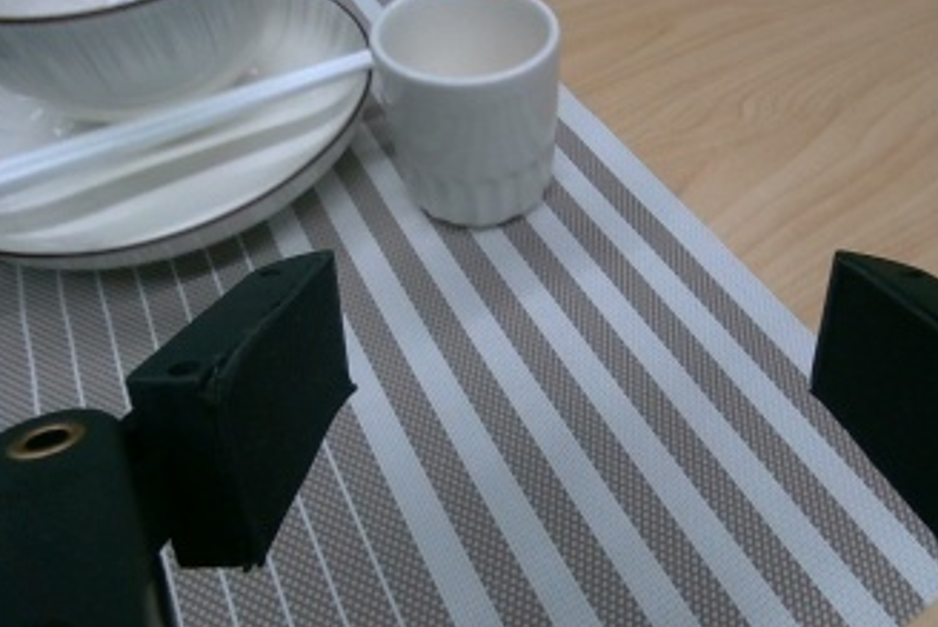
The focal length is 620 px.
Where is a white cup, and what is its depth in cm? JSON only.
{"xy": [464, 38], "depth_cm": 23.9}
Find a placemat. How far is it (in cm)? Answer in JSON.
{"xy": [590, 488], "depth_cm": 18.8}
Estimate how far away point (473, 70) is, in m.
0.248
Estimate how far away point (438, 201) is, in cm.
23.7
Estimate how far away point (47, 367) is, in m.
0.210
